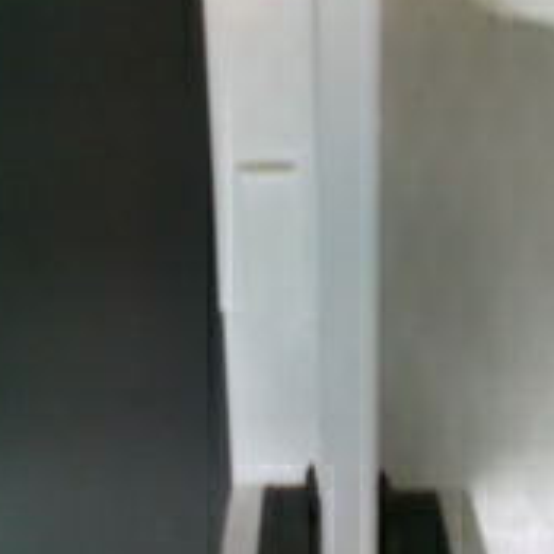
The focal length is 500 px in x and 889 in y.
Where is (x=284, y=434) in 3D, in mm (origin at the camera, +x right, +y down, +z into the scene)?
(1, 13, 75)

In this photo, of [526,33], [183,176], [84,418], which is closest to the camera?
[526,33]

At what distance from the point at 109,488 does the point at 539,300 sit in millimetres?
126

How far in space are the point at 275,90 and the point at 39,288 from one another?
9.9 cm

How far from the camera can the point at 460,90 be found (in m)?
0.073

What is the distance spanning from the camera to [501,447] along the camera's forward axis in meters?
0.080

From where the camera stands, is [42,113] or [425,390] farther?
[42,113]

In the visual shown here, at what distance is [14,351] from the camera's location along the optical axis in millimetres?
163

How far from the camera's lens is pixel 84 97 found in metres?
0.137

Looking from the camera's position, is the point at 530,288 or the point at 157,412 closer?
the point at 530,288

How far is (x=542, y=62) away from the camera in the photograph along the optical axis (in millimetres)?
70

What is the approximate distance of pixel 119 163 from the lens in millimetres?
136

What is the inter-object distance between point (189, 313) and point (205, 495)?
0.030m

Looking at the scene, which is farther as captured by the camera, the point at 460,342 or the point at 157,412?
the point at 157,412

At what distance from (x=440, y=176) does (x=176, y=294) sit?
0.261 feet

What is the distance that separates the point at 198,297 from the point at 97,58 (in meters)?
0.044

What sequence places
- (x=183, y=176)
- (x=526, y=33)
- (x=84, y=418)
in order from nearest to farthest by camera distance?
1. (x=526, y=33)
2. (x=183, y=176)
3. (x=84, y=418)

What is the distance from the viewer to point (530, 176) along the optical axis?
72mm

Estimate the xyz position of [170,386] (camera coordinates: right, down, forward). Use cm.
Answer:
(-2.9, 1.7, 14.1)

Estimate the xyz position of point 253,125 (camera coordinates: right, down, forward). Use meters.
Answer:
(-0.004, -0.015, 0.089)

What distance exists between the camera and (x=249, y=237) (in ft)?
0.304

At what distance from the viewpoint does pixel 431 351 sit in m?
0.080
